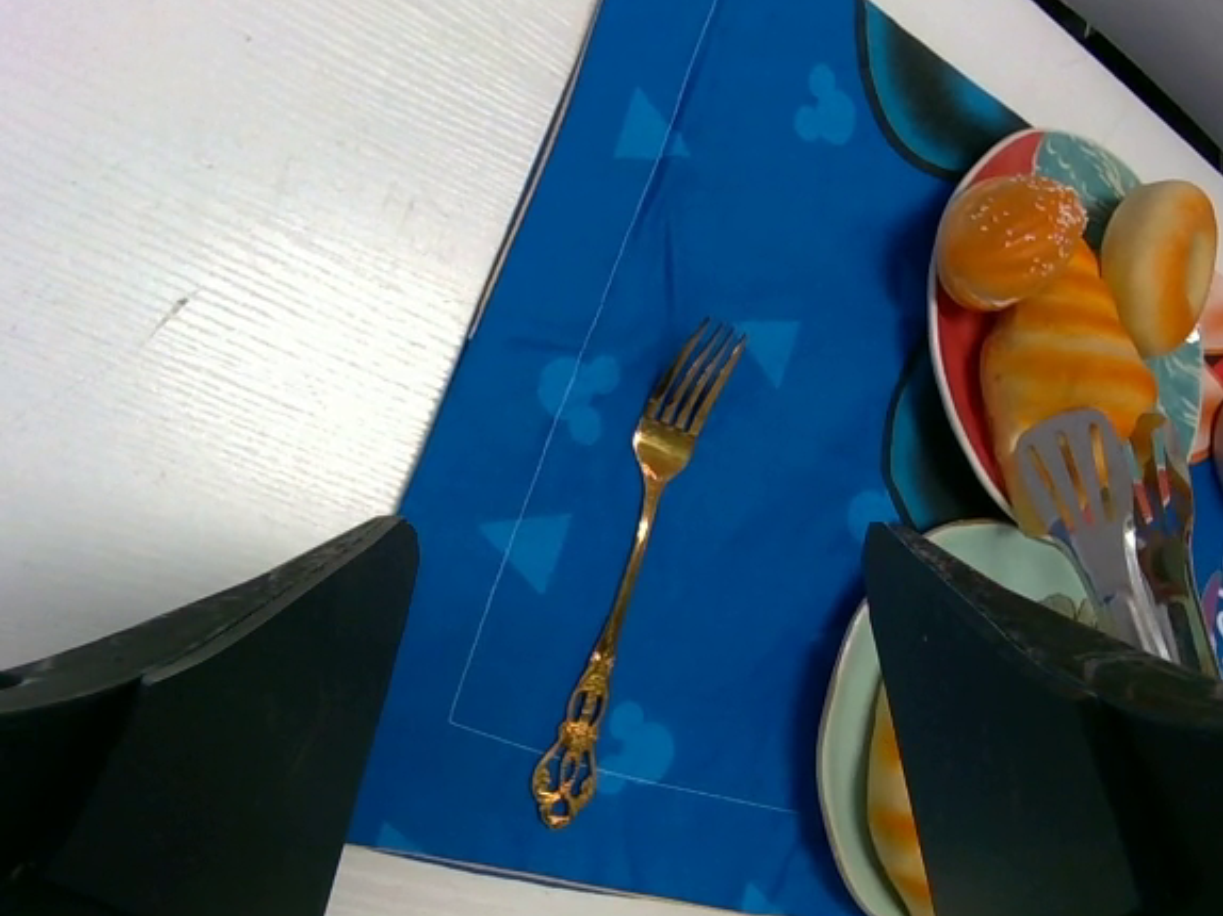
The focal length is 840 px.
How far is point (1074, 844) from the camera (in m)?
0.075
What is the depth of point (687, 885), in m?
0.337
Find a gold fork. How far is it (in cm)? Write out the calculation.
Pixel: (640, 567)
Opposite edges: (543, 820), (712, 322)
Apparent span = sqrt((712 - 543)**2 + (820 - 322)**2) = 526 px
Real span ~ 20.6 cm
Depth = focal length * real span / apparent span = 840 * 20.6 / 526 = 32.9 cm
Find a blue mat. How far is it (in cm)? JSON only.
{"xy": [706, 182], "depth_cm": 35.2}
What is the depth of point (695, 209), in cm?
34.9
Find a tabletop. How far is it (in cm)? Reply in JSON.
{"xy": [254, 182], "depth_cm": 27.6}
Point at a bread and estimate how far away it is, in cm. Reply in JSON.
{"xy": [1060, 363], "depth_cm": 37.4}
